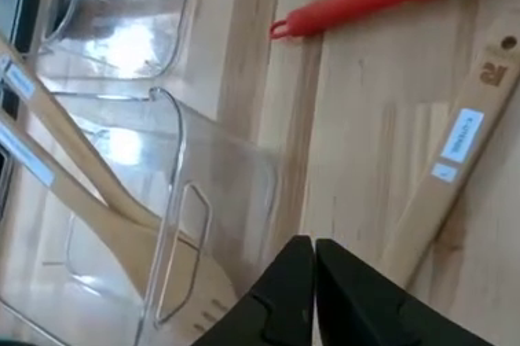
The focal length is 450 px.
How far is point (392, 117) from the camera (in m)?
0.28
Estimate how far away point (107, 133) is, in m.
0.43
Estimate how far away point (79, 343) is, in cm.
40.8
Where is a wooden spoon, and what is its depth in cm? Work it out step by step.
Location: (513, 37)
Opposite edges: (443, 136), (478, 155)
Size in the image = sqrt((478 - 443)**2 + (155 - 136)**2) = 40 px
True size ~ 2.1 cm
Depth = focal length * true size / size in the image = 450 * 2.1 / 40 = 23.6 cm
